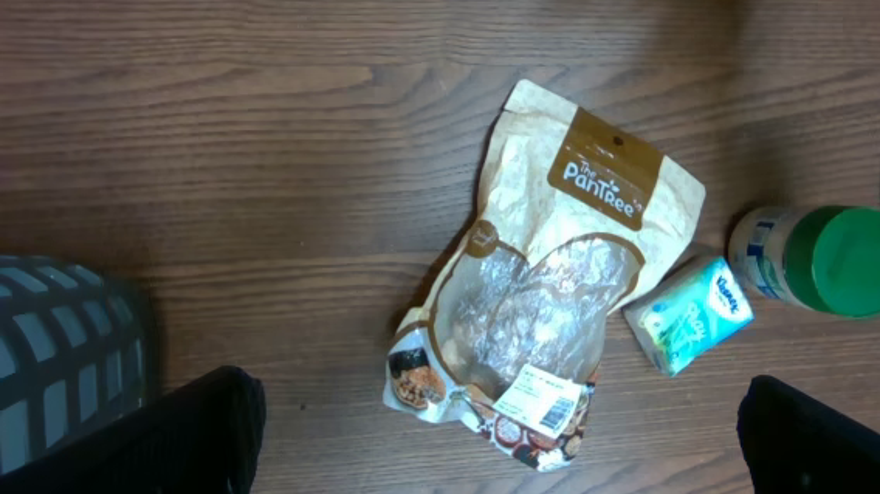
Determine whether the teal-green wrapper is within 600 millimeters of the end-effector fingertips. (Y/N)
=> Y
Break down the path from the hand to the white label sticker into its three gripper-frame parts.
=> right by 25 millimeters / down by 162 millimeters / forward by 155 millimeters
What is the forward (approach-axis) distance from the jaw tips to the green cap?
=> approx. 175 millimeters
left or right of the gripper, the green cap?
=> right
